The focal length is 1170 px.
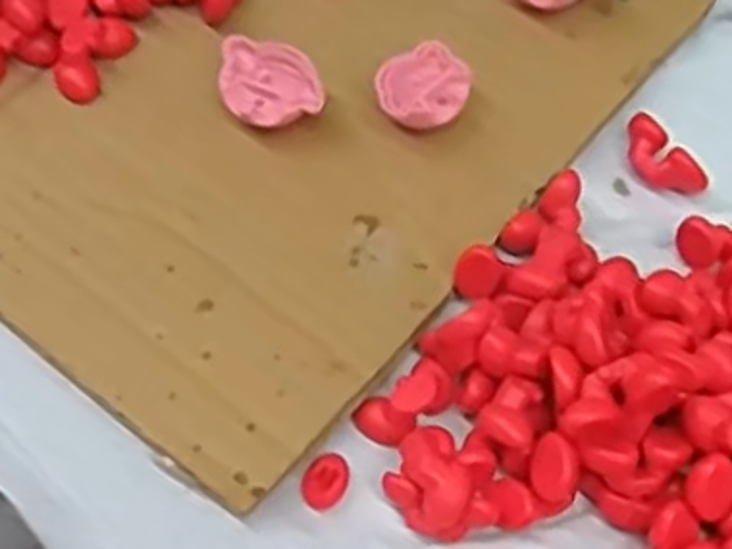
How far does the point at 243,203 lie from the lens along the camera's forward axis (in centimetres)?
36.1

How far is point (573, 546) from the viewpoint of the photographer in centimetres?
32.1

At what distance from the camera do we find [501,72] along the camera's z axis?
15.08 inches

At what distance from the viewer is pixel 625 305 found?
13.10 inches

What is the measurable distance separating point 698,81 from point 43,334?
0.739ft

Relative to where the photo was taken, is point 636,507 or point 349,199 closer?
point 636,507

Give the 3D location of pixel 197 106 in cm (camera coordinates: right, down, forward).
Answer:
(-5.4, -5.4, 37.9)

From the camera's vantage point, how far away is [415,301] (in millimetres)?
345

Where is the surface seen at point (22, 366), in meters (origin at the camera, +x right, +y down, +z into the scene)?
(-0.099, 0.027, 0.336)

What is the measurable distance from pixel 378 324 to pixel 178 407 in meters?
0.062

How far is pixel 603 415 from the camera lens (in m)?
0.306

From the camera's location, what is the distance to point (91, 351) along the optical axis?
33.7 cm

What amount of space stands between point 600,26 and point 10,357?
0.217 metres

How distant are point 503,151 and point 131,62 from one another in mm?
125

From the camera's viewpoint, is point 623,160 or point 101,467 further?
point 623,160

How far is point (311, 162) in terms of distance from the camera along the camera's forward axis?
1.206 feet

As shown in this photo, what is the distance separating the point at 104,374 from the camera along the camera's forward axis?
0.332 m

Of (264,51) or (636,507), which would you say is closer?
(636,507)

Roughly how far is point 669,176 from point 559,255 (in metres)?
0.053

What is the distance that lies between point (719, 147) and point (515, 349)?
11.1cm

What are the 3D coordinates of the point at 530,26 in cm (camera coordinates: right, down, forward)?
(5.5, -8.3, 39.2)
